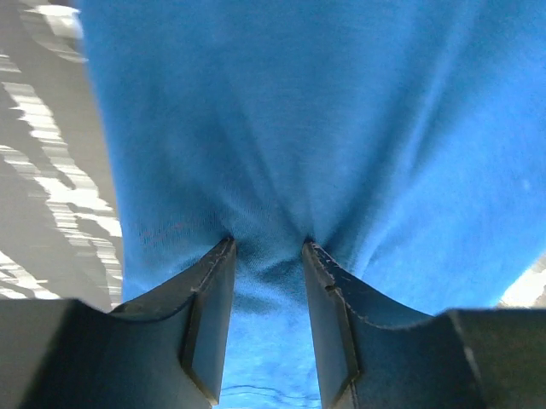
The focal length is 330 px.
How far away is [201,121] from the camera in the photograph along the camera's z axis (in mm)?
118

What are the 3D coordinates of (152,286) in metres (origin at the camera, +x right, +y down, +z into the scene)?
(-0.059, 0.038, 0.160)

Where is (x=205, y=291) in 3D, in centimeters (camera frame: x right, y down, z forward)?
(-1.8, 2.2, 8.7)

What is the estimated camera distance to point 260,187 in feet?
0.433

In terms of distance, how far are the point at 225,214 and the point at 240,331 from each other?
3.00 inches

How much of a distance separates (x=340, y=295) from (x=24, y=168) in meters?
0.130

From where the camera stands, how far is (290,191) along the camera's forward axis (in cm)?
13.3

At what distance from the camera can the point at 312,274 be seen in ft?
0.395

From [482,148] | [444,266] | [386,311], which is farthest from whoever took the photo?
[444,266]

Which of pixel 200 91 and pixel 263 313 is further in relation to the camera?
pixel 263 313

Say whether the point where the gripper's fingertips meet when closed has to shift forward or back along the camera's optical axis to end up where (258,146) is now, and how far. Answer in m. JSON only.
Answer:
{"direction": "back", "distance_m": 0.026}

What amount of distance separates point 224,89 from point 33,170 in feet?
0.278

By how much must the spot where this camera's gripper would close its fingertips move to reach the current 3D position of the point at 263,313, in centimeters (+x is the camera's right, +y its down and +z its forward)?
(-0.4, 3.5, 2.1)

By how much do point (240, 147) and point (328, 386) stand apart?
8.3 centimetres

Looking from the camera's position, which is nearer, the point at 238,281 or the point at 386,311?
the point at 386,311

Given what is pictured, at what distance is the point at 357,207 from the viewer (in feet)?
0.447

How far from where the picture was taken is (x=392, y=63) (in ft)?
0.352

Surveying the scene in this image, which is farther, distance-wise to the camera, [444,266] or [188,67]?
[444,266]

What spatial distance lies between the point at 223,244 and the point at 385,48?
92 millimetres

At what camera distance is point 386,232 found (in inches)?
5.61

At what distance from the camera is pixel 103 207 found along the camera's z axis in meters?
0.140

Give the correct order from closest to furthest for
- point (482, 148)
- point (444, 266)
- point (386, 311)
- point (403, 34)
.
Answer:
point (386, 311)
point (403, 34)
point (482, 148)
point (444, 266)

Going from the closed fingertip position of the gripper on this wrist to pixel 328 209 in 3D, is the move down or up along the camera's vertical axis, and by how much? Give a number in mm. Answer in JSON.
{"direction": "up", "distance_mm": 19}

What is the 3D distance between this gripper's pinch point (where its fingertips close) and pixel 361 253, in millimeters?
41

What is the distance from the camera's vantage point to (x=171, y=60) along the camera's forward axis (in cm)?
10.7

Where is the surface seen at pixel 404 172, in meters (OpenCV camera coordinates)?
(0.050, -0.013, 0.127)
